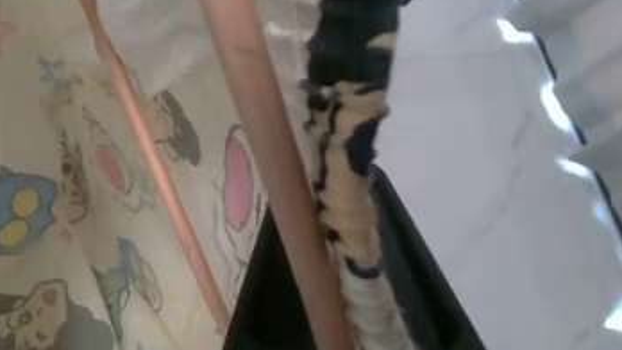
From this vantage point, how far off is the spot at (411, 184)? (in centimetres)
Looks like 125.2 centimetres.
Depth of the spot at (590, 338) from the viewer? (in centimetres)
About 129.5 centimetres from the camera.
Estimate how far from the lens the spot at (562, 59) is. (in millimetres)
Roughly 1512 millimetres.
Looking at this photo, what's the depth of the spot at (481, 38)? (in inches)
It's roughly 58.3 inches from the lens.
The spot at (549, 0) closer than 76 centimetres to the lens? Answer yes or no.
no
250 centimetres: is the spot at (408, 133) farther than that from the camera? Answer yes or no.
no
